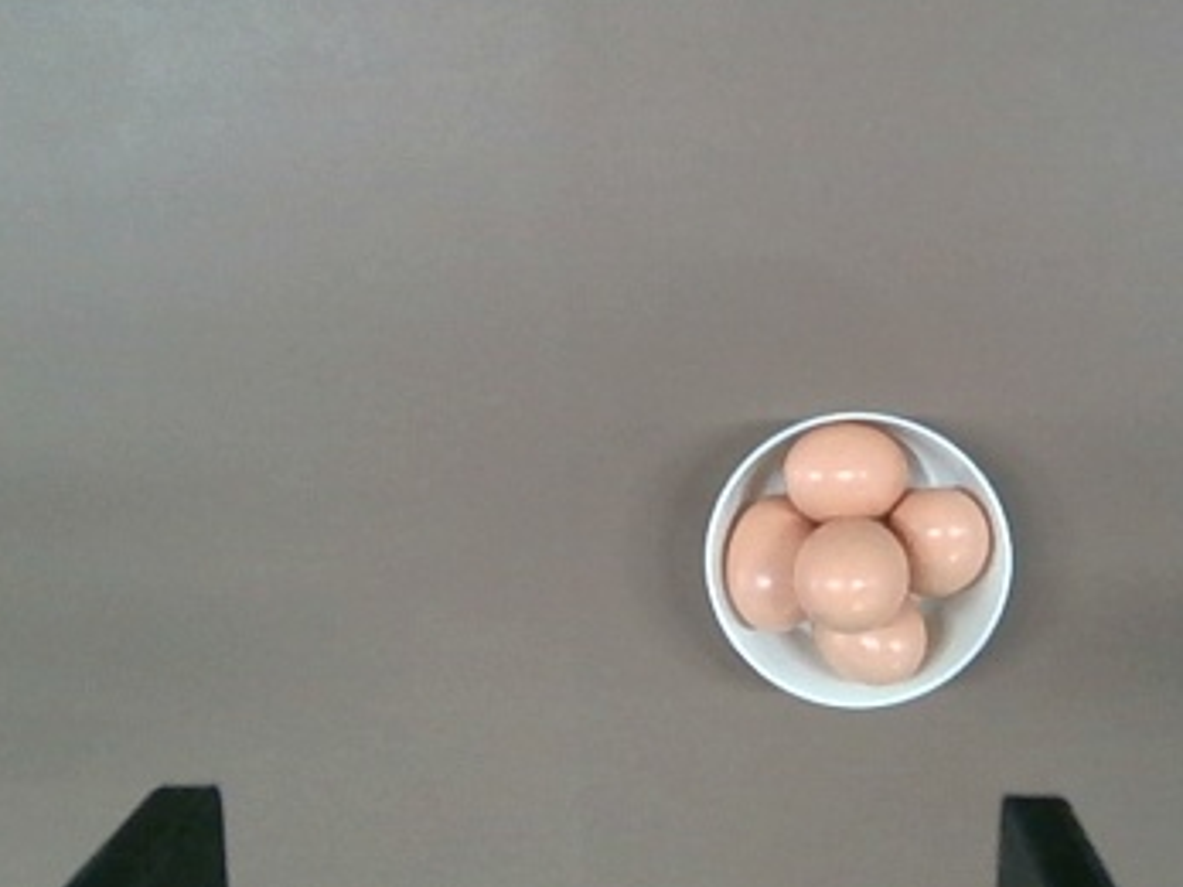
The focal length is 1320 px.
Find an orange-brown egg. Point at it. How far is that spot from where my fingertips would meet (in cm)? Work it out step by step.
Where the fingertips would meet: at (623, 823), depth ~ 16.4 cm
Orange-brown egg: at (765, 540), depth ~ 52.8 cm
Ahead = object depth - fingertip depth = 52.8 - 16.4 = 36.4 cm
Right of the fingertips ~ 3.3 cm
Down from the fingertips ~ 1.9 cm
Total distance = sqrt(ahead**2 + right**2 + down**2) = sqrt(36.4**2 + 3.3**2 + 1.9**2) = 36.6 cm
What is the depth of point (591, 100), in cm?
54.1
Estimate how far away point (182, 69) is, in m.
0.550
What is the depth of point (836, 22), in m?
0.530
